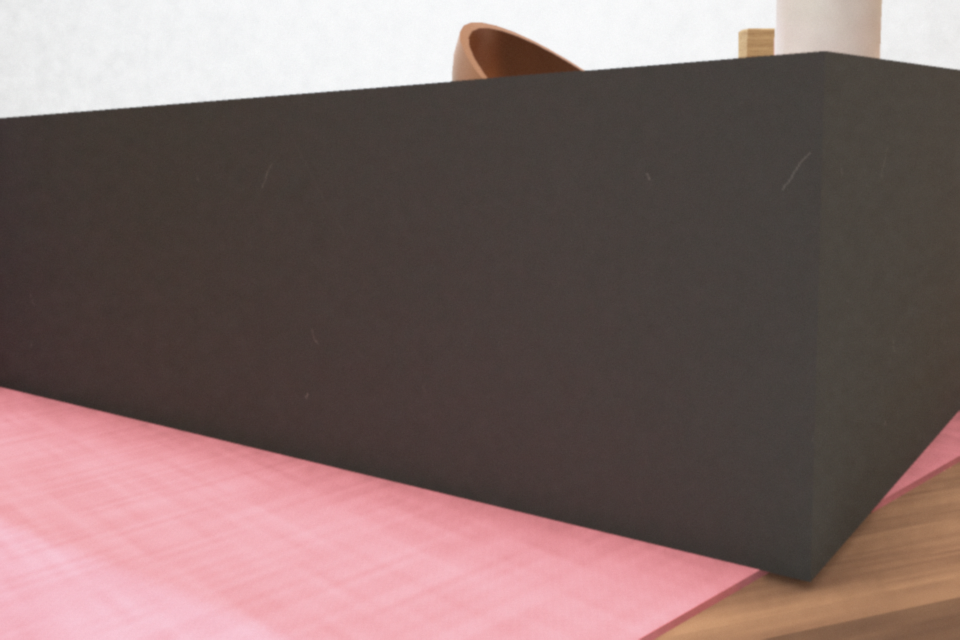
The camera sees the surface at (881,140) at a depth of 6.0 inches.
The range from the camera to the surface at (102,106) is 162.8 inches.
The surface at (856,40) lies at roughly 15.1 inches from the camera.
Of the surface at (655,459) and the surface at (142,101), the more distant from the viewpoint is the surface at (142,101).
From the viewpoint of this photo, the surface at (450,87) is 6.5 inches away.
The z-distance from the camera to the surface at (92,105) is 163.2 inches.
